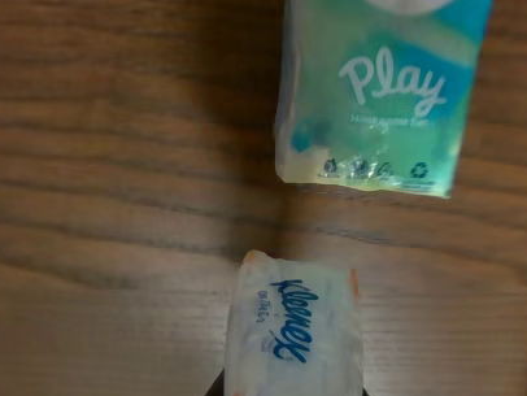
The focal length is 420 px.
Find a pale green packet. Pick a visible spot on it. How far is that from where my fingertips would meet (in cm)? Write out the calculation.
Where the fingertips would meet: at (274, 382), depth ≈ 9.5 cm
Pale green packet: at (380, 52), depth ≈ 10.8 cm
Forward = object depth - fingertip depth = 10.8 - 9.5 = 1.3 cm
Right of the fingertips ≈ 2.7 cm
Down from the fingertips ≈ -8.0 cm
Distance = √(forward² + right² + down²) = √(1.3² + 2.7² + (-8.0)²) = 8.5 cm
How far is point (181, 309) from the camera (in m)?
0.166
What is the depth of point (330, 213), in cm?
15.2
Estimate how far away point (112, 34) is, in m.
0.134
